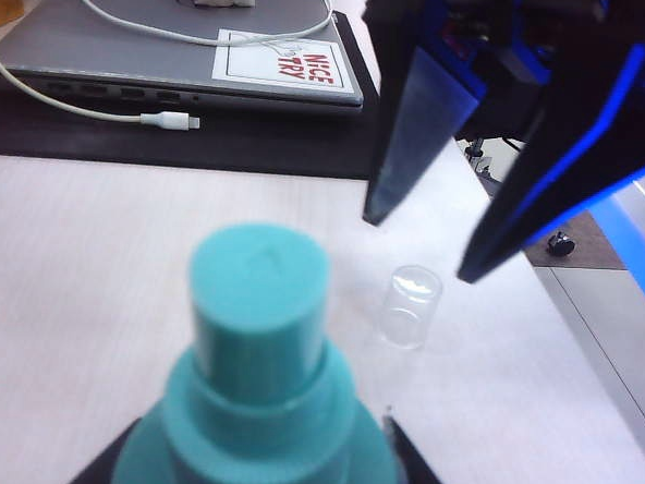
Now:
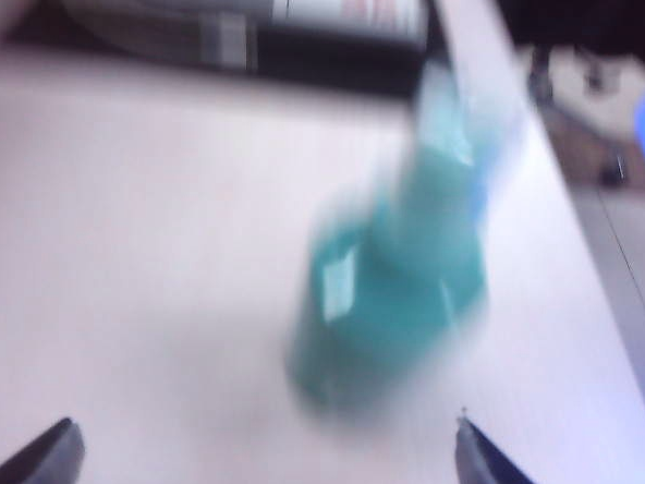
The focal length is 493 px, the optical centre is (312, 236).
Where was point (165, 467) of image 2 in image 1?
out of view
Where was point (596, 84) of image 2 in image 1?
hidden
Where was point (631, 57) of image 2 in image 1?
hidden
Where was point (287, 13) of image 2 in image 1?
[226, 82]
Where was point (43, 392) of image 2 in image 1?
out of view
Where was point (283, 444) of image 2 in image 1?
out of view
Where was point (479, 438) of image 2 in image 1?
on the gripper
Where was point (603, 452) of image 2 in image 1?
out of view
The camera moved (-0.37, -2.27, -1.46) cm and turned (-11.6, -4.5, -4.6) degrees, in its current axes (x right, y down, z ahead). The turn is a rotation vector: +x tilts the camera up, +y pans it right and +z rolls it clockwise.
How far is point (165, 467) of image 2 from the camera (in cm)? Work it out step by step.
Match in image 1: out of view, so can't triangulate
Estimated depth: about 14.7 cm
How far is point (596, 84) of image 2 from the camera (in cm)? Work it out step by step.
Match in image 1: hidden, so can't triangulate
Estimated depth: about 108.1 cm
